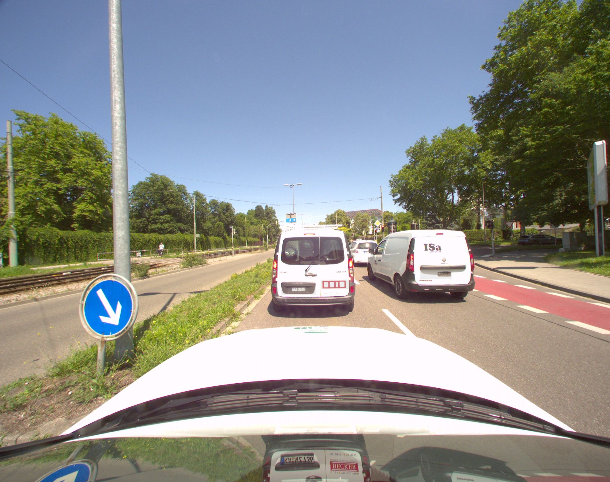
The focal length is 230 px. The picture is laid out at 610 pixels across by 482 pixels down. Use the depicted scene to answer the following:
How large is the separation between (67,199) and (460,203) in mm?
54751

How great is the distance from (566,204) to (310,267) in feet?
73.8

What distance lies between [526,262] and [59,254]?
111 ft

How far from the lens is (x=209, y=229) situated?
54.0 meters

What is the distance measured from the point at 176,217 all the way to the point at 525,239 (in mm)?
55888

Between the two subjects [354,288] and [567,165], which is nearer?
[354,288]

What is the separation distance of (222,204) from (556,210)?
66910 mm

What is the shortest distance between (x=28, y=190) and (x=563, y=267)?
122 ft

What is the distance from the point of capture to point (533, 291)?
6427mm

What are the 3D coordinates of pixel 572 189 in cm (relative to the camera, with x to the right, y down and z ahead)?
(1662, -312, 1443)

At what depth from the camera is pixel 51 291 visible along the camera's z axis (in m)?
8.63

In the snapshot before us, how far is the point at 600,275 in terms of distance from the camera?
7.79 m

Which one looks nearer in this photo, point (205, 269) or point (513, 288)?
point (513, 288)

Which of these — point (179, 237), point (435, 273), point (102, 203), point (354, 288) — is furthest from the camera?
point (179, 237)

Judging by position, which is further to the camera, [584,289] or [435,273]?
[584,289]

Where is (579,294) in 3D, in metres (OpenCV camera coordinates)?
(7.18, 1.44, 6.07)

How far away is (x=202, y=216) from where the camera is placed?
150 feet

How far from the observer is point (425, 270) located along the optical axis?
545 cm

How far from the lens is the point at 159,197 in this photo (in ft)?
135

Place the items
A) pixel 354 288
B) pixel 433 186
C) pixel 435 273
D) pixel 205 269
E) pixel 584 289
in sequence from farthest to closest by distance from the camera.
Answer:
pixel 433 186, pixel 205 269, pixel 584 289, pixel 435 273, pixel 354 288

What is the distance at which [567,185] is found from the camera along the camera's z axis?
50.4ft

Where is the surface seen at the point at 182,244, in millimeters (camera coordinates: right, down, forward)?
(-21426, 823, 38432)

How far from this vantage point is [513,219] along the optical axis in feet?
67.2
